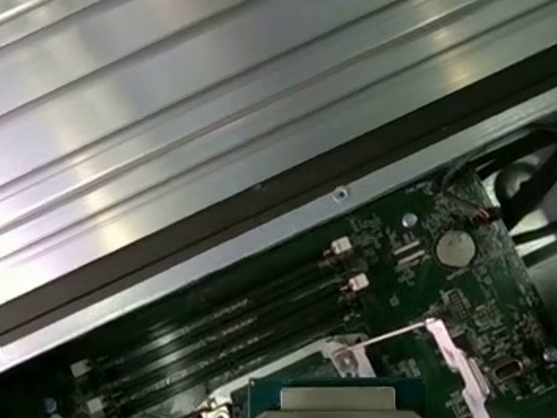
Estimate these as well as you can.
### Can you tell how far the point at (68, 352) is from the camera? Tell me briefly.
The point at (68, 352) has a depth from the camera of 0.333 m.

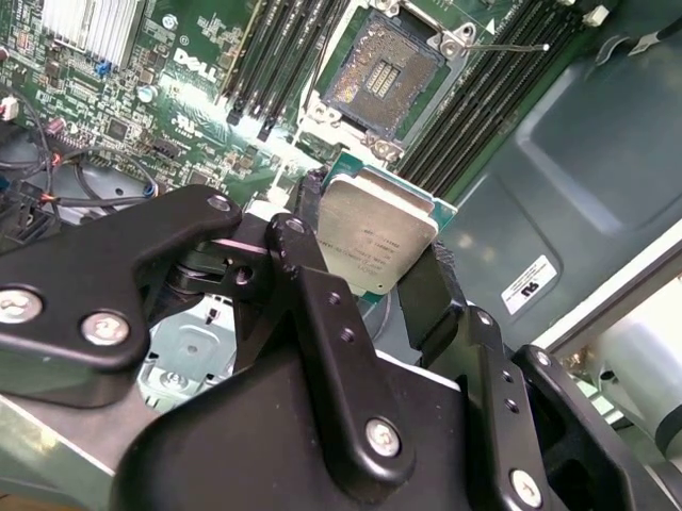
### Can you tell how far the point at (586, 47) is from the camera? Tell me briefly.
The point at (586, 47) has a depth from the camera of 0.242 m.

